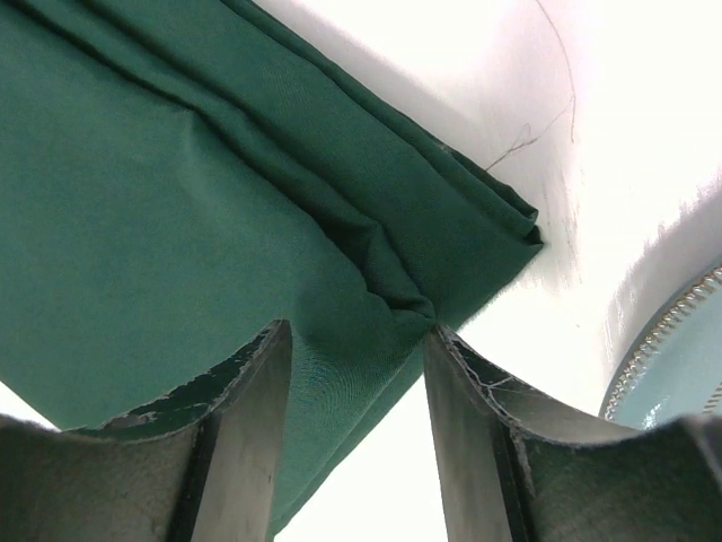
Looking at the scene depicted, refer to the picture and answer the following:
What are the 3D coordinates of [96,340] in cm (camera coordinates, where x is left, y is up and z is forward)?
(12.7, -3.3, 23.3)

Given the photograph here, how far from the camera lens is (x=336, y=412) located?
0.181m

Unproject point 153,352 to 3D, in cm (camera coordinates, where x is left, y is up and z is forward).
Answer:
(9.5, -3.8, 22.2)

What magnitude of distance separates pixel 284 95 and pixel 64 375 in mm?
191

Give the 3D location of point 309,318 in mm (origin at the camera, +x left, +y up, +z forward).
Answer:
(18, -17, 172)

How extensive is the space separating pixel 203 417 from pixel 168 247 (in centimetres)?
13.3

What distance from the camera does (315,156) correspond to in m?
0.164

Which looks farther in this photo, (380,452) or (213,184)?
(380,452)

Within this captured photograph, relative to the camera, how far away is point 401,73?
0.500 feet

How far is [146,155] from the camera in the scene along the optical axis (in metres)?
0.176

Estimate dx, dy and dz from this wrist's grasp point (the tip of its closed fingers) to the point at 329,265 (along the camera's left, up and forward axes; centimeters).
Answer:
(0.8, 1.9, 1.6)

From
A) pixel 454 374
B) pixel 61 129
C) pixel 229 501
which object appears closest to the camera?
pixel 229 501

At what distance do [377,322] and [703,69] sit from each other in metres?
0.116

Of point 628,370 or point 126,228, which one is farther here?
point 126,228

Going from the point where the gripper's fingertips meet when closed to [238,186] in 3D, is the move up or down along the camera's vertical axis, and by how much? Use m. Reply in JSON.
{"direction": "up", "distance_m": 0.046}

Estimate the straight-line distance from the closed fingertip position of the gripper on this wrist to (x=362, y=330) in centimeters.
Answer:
1.9

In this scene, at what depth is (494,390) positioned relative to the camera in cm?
8.9

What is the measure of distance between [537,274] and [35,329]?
240 mm

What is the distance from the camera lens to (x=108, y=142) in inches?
7.09

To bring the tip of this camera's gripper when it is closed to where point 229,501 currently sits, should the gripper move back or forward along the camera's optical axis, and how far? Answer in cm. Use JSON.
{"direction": "back", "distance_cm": 7.3}

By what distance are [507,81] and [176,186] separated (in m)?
0.119

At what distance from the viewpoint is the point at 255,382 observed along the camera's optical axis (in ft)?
0.314

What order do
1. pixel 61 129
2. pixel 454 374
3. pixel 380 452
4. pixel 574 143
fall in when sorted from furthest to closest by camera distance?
pixel 380 452 → pixel 61 129 → pixel 574 143 → pixel 454 374

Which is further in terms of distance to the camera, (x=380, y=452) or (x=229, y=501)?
(x=380, y=452)

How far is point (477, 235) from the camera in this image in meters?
0.158

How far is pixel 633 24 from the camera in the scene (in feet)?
0.419
